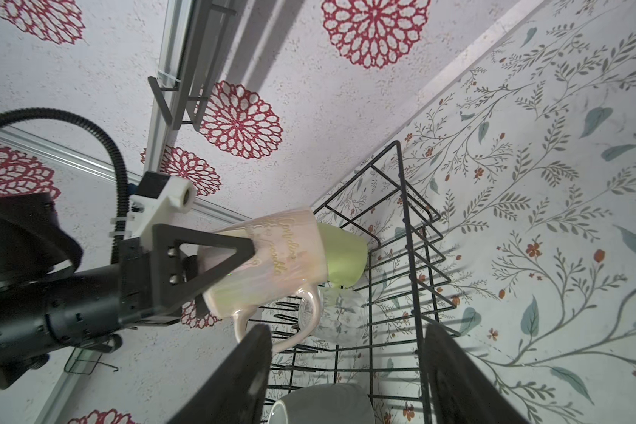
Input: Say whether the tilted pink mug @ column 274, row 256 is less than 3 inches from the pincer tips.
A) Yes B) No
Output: B) No
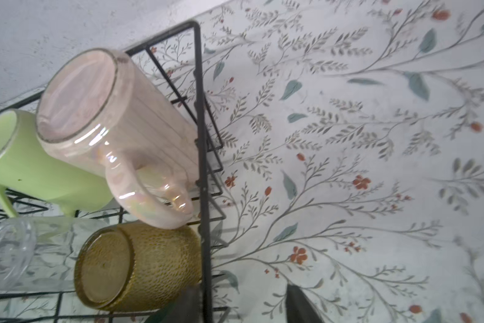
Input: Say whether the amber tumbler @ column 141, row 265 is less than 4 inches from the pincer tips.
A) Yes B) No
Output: A) Yes
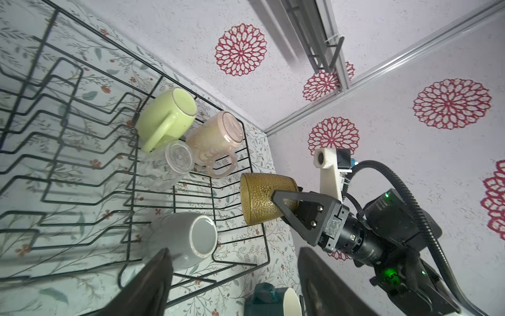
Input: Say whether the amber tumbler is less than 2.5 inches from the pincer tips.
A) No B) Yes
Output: A) No
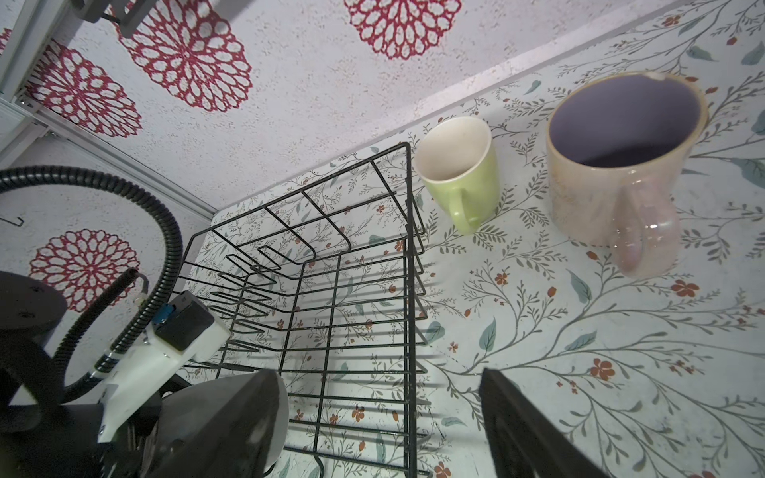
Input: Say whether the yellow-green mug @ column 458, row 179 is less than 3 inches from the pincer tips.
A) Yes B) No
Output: B) No
